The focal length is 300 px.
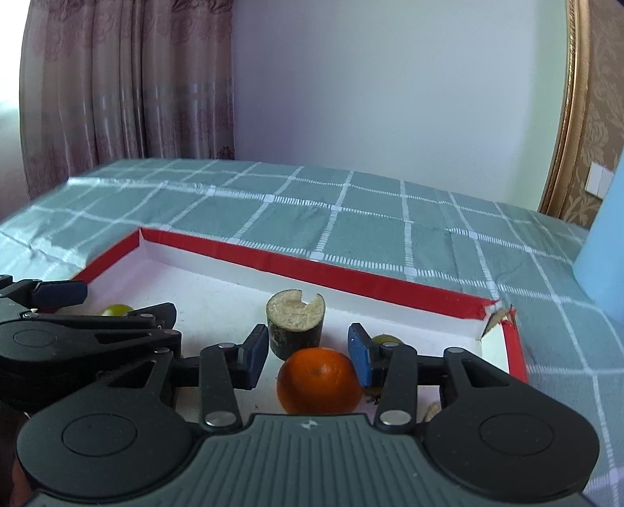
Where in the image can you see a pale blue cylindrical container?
(607, 241)

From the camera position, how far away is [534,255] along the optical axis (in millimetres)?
322

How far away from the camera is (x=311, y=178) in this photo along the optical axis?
48.5cm

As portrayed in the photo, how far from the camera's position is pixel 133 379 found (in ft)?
0.24

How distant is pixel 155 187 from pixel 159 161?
18.2 centimetres

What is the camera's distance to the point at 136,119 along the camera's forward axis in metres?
0.80

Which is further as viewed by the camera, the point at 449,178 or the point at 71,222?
the point at 449,178

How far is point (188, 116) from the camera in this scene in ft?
3.43

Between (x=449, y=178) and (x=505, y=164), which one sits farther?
(x=449, y=178)

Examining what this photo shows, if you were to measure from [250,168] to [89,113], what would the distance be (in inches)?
25.16

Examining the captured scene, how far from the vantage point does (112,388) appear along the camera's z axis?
62 millimetres

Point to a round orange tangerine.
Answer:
(318, 380)

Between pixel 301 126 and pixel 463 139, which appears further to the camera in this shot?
pixel 301 126

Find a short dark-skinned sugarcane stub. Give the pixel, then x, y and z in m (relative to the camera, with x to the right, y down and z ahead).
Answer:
(295,325), at (-0.009, 0.040, 0.165)

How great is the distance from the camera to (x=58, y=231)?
1.011 ft

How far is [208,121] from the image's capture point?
44.60 inches

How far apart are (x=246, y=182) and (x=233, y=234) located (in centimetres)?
16.4

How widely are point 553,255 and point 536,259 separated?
0.06 metres

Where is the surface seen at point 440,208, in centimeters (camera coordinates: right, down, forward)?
(19.4, -6.8, 41.9)

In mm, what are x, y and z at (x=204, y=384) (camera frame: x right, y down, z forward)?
(-28, 34, 69)

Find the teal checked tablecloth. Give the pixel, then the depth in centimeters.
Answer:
(351, 217), 36.8 centimeters

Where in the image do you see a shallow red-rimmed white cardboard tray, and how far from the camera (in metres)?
(391, 287), 0.207 metres
